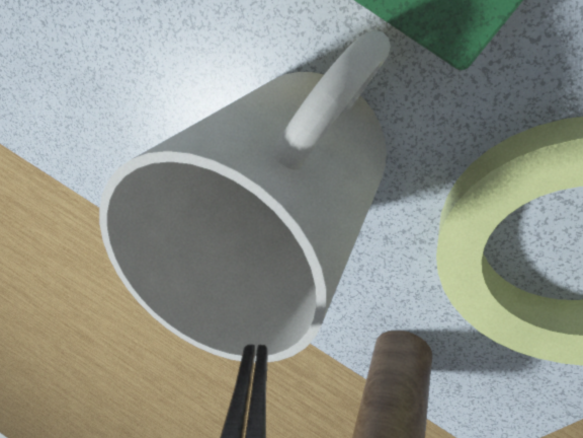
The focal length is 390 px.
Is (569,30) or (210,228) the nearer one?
(569,30)

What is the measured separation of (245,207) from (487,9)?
13.9cm

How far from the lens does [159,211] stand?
0.525 ft

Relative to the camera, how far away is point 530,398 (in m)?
0.240

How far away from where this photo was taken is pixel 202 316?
159 millimetres

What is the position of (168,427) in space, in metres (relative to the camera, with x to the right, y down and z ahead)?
(-0.675, 1.139, 2.164)

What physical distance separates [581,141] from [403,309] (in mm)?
135

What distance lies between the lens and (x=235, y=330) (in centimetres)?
15.5

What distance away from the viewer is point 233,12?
0.185 meters

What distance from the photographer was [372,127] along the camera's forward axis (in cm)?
17.7

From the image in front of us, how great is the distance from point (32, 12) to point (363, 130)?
0.211 metres

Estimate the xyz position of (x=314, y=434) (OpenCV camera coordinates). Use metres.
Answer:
(0.095, 0.901, 1.659)

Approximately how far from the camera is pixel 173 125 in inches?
9.13

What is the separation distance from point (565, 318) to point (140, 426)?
8.583 feet

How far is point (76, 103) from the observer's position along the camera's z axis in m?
0.251

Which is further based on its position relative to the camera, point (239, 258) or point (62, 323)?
point (62, 323)

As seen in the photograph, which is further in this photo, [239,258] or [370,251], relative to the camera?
[370,251]
